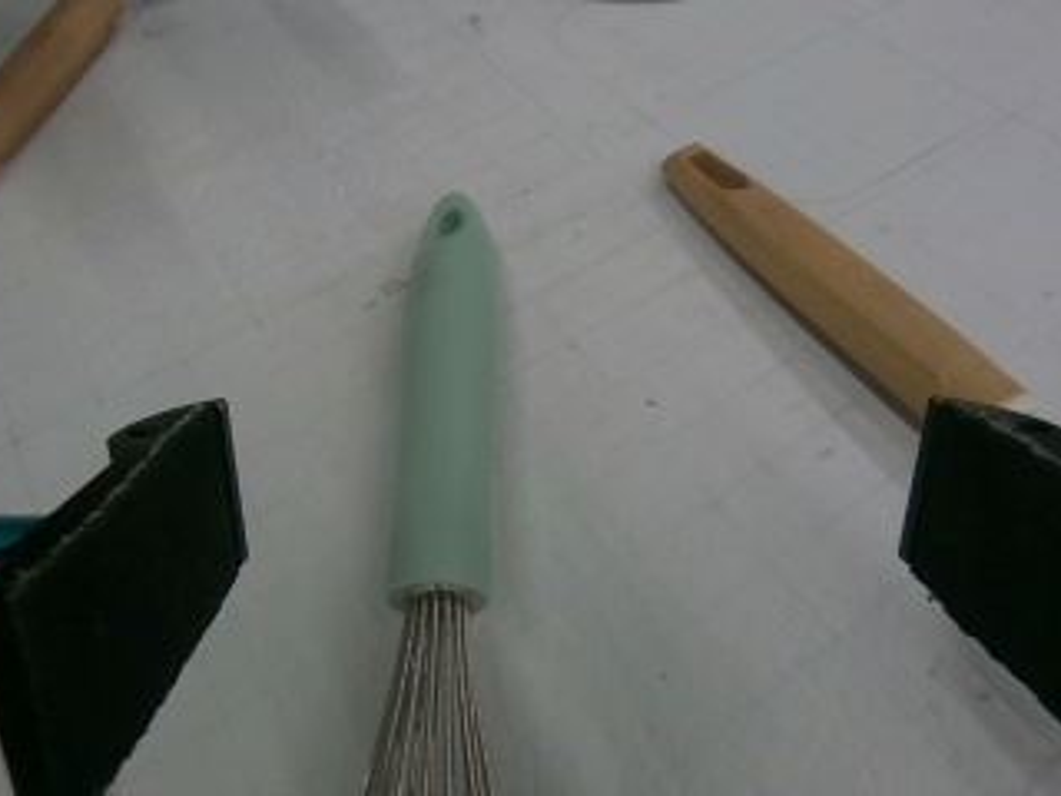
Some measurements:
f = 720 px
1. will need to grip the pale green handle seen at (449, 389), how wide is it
roughly 22 mm
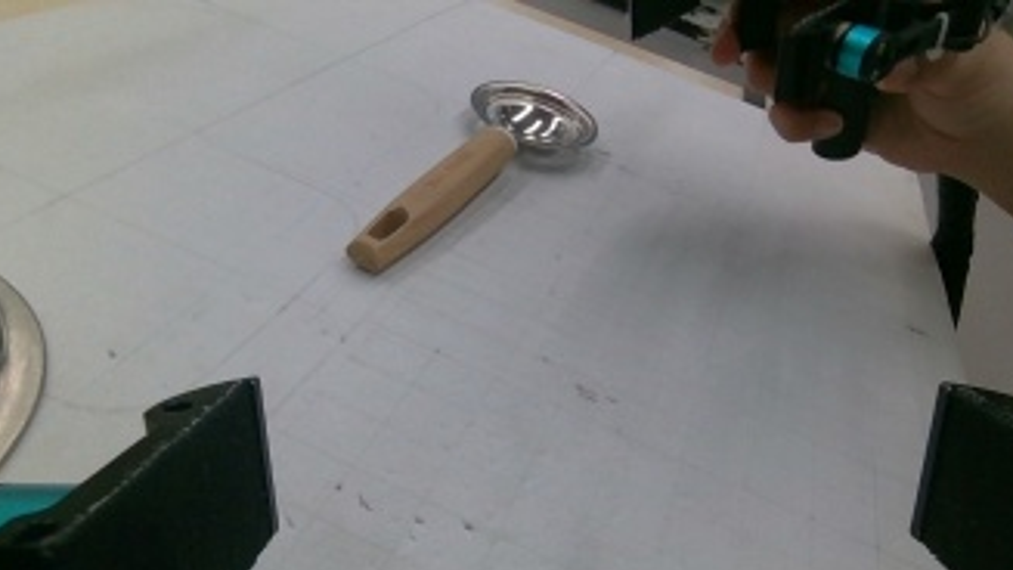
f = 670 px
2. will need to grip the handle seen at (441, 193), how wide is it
roughly 21 mm
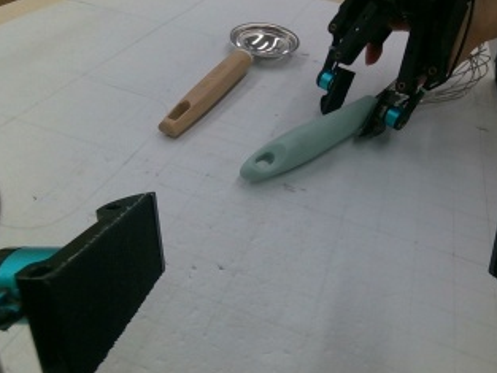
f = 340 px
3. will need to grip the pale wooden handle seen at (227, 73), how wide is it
roughly 20 mm
